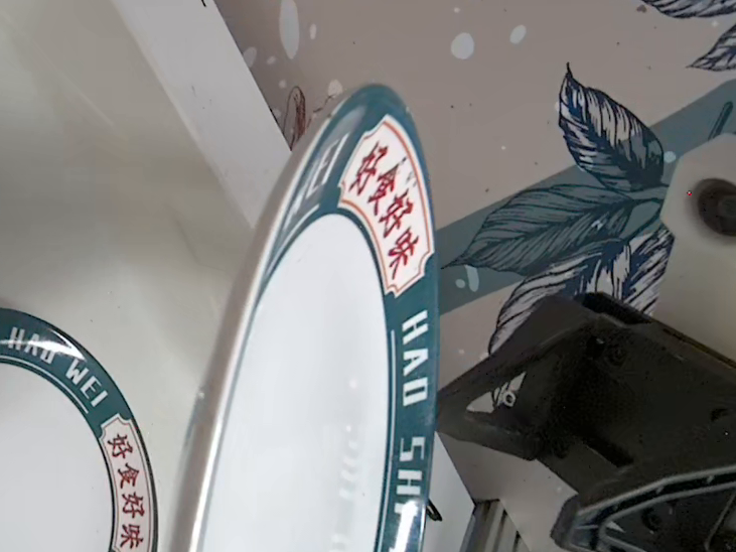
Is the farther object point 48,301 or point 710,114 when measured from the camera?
point 710,114

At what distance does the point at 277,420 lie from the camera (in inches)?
5.99

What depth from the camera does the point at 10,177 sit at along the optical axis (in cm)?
39.6

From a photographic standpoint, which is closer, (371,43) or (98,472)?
(98,472)

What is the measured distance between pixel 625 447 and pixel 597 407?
17 millimetres

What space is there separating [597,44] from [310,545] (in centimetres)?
65.2

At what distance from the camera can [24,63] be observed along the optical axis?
0.430 m

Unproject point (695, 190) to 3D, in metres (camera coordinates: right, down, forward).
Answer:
(0.102, -0.027, 0.271)

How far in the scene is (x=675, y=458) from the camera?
251 millimetres

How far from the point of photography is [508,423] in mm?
307

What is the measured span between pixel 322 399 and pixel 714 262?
0.171 m

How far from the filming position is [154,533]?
1.205ft

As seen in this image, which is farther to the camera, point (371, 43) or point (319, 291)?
point (371, 43)

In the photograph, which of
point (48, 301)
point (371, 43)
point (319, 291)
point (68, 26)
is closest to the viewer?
point (319, 291)

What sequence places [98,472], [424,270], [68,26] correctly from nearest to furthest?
[424,270]
[98,472]
[68,26]

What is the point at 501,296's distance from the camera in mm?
824

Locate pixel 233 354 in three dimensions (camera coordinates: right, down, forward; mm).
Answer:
(-20, 11, 97)

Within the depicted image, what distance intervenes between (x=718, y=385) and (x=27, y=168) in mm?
376

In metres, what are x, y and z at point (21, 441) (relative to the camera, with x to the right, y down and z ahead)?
(-0.182, 0.084, 0.327)

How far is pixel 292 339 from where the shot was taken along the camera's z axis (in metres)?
0.151

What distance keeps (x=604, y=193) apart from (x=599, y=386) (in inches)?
18.98

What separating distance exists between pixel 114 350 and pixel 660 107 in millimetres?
549

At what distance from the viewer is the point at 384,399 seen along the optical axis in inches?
8.07
